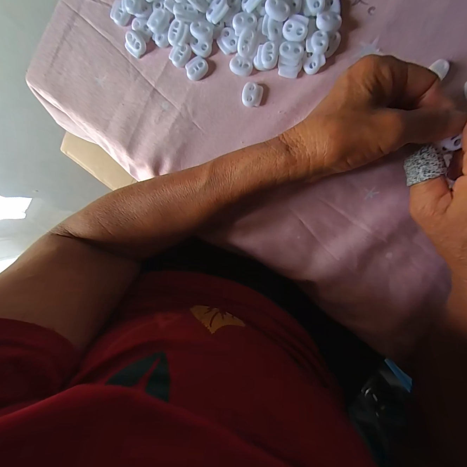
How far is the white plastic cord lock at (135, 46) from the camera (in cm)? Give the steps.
Endpoints: (135, 31), (135, 58)
Actual size ≈ 2.6 cm
Size in pixels = 58 - 31 = 27 px
Focal length ≈ 230 px
Distance = focal length · actual size / size in pixels = 230 · 2.6 / 27 = 22.1 cm
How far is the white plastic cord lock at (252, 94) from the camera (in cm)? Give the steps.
Endpoints: (251, 81), (251, 107)
Actual size ≈ 2.5 cm
Size in pixels = 107 - 81 = 26 px
Distance = focal length · actual size / size in pixels = 230 · 2.5 / 26 = 22.1 cm
